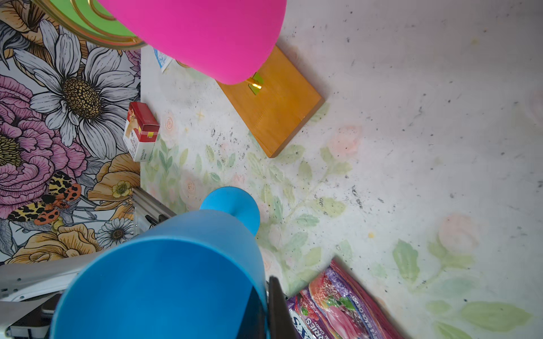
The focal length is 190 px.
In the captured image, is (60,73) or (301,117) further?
(60,73)

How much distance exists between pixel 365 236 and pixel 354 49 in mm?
237

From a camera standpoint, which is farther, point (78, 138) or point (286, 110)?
point (78, 138)

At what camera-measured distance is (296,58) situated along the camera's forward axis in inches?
11.66

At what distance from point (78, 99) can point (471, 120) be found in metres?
0.814

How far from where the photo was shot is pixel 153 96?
54.9 centimetres

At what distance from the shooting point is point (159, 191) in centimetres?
60.6

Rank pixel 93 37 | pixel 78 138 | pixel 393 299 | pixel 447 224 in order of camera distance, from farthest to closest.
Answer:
pixel 78 138, pixel 393 299, pixel 447 224, pixel 93 37

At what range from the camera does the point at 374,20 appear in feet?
0.767

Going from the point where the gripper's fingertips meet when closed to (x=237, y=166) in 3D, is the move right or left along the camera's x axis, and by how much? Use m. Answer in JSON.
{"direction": "left", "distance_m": 0.062}

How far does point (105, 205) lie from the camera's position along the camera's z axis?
64.3 cm

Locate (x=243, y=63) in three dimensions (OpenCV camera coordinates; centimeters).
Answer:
(-1.6, -7.3, 12.9)

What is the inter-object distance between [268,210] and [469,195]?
27.0 centimetres

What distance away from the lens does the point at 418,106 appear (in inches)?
8.63

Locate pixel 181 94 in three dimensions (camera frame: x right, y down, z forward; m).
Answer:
(-0.216, -0.197, 0.484)

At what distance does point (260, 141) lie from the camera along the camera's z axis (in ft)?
1.088

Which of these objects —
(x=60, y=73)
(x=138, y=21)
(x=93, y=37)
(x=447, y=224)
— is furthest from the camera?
(x=60, y=73)

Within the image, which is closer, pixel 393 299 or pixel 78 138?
pixel 393 299

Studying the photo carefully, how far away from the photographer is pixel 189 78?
46.0 centimetres

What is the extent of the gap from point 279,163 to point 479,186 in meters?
0.245

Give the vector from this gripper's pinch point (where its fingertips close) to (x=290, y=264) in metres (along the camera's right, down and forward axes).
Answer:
(0.044, 0.098, 0.251)

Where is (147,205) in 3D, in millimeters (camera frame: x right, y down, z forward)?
(-403, 88, 644)

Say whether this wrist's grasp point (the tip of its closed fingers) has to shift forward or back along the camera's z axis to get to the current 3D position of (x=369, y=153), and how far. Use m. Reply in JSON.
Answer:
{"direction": "forward", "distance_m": 0.158}

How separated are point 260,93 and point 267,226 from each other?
22.5 centimetres

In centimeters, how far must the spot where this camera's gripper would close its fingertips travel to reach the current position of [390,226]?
22.3

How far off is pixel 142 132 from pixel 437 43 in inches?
24.50

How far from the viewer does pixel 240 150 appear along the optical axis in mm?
388
